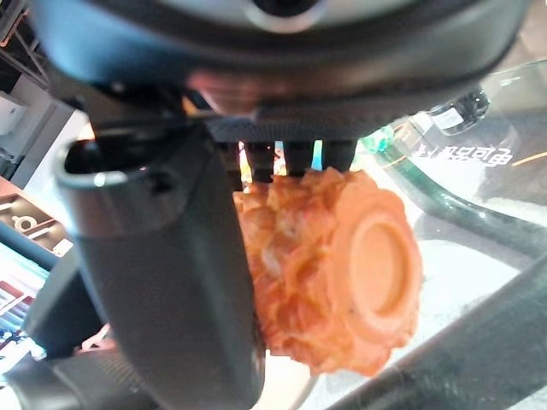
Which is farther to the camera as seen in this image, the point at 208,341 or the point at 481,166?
the point at 481,166

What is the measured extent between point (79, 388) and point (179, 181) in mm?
129

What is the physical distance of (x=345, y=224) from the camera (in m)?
0.084

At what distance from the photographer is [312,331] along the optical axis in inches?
3.15

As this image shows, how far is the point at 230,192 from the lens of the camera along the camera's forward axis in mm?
63

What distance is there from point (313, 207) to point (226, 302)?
0.042 metres

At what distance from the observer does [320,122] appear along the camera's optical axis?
6.3 centimetres

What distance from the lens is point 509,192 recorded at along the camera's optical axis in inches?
10.67

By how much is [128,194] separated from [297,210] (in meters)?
0.055

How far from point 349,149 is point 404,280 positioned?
54 mm

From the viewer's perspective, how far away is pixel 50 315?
0.418ft

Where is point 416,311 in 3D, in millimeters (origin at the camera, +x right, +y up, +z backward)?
(54, -36, -95)

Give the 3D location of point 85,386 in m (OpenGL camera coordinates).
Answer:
(-0.085, -0.080, -0.117)

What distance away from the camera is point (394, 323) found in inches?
3.53

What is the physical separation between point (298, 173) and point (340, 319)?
0.058 metres

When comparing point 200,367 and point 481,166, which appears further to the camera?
point 481,166

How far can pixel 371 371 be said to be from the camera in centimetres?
8.9

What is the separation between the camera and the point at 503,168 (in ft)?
0.963

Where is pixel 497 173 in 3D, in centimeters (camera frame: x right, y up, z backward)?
(26.2, 4.6, -29.6)

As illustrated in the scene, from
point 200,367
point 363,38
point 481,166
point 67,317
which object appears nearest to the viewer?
point 363,38

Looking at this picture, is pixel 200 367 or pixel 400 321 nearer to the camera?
pixel 200 367

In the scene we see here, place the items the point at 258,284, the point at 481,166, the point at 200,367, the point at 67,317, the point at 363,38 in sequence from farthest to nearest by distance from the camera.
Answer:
the point at 481,166 → the point at 67,317 → the point at 258,284 → the point at 200,367 → the point at 363,38

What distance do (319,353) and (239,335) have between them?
31 mm
